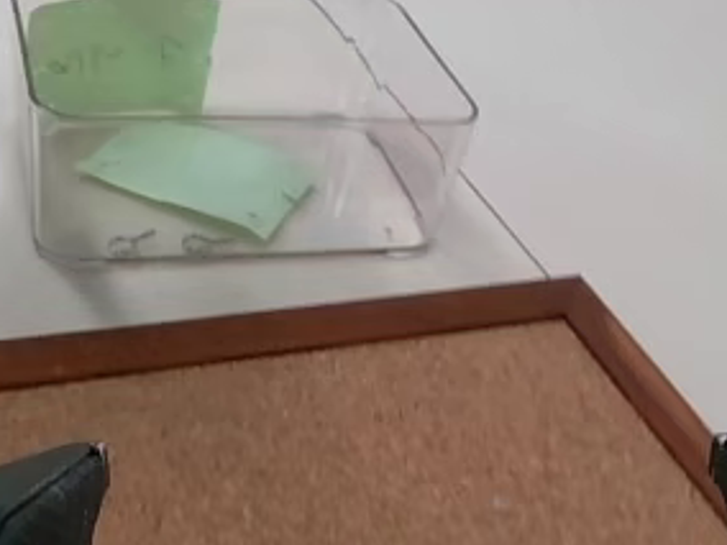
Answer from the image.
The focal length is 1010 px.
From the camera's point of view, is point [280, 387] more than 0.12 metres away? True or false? True
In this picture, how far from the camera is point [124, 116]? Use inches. 14.4 inches
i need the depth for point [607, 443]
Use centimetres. 29.2 centimetres
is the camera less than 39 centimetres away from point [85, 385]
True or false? True
